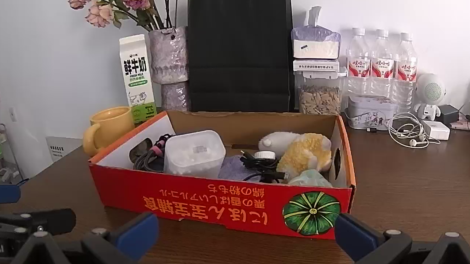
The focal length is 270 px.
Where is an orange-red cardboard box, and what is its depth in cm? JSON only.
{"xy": [276, 209], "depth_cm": 27.0}
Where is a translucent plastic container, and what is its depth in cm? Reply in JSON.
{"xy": [199, 153], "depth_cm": 28.5}
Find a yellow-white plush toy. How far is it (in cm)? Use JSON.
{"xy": [308, 151], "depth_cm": 35.5}
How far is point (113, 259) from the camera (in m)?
0.067
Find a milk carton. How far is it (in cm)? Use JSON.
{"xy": [132, 46], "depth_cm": 61.5}
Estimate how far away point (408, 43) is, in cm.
54.4
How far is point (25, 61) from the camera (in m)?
0.973
